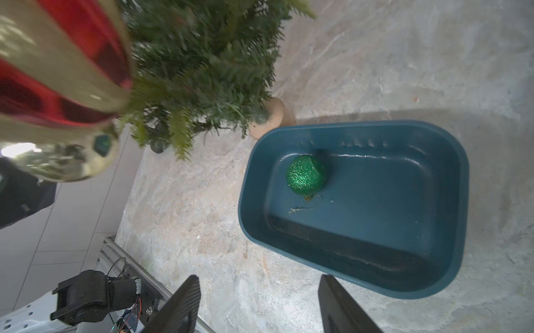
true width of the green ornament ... 2 inches
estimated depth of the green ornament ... 10 inches
